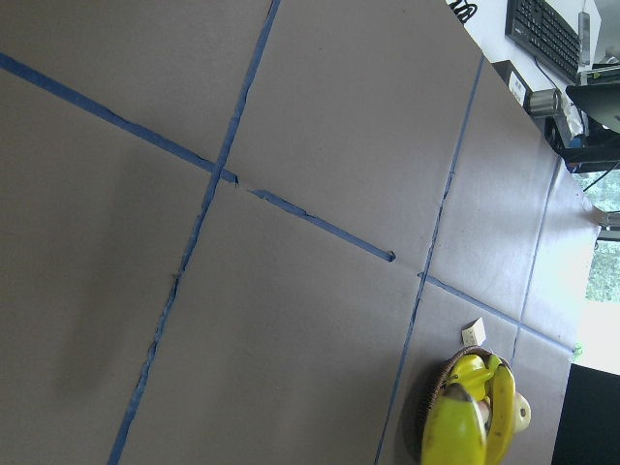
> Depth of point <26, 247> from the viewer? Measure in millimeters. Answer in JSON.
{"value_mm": 334}
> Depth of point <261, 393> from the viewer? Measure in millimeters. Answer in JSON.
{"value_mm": 496}
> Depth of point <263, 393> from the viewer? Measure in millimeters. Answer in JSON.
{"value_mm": 499}
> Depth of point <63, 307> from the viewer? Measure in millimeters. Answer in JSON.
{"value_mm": 354}
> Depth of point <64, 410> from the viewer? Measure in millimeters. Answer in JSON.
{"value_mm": 360}
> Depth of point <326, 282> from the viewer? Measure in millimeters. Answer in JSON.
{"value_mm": 552}
